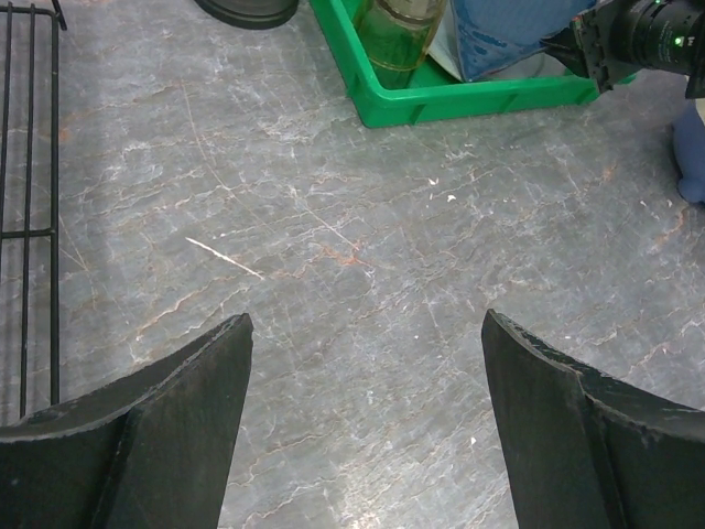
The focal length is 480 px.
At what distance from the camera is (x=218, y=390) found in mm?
115

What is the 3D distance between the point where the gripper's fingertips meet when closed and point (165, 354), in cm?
24.9

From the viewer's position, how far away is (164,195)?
39.7 centimetres

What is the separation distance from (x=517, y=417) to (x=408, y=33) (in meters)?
0.41

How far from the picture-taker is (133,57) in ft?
1.45

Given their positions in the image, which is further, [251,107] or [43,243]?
[251,107]

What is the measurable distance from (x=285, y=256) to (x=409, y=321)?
4.73 inches

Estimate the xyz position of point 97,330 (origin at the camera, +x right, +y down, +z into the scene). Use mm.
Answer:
(-181, 47, 344)

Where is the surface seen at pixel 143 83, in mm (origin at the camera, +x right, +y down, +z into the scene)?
(-187, -163, 433)

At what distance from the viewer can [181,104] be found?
1.428 feet

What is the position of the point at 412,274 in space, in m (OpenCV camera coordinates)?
(0.055, 0.009, 0.432)

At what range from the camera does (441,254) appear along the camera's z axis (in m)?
0.45

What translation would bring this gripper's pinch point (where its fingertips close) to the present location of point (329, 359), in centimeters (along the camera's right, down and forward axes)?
(-2.2, 5.7, 23.2)

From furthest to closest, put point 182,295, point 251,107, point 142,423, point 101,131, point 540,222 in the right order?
point 540,222, point 251,107, point 101,131, point 182,295, point 142,423

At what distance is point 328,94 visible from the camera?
488 millimetres

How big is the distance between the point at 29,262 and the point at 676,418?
0.40 meters

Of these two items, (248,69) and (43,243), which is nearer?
(43,243)

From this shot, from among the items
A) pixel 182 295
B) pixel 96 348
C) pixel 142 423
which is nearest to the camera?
pixel 142 423

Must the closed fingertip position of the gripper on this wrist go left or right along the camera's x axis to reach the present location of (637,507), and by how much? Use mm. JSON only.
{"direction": "right", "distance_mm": 35}

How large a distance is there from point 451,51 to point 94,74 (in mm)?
362

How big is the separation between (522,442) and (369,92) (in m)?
0.38

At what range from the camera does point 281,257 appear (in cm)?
40.4

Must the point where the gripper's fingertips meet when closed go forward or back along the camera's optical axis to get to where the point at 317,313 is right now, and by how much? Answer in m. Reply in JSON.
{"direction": "forward", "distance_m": 0.244}

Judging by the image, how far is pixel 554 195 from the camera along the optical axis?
0.52 metres

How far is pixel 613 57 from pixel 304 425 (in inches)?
17.06

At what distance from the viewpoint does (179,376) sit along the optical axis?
9.6 centimetres

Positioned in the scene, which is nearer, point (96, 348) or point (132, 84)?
point (96, 348)
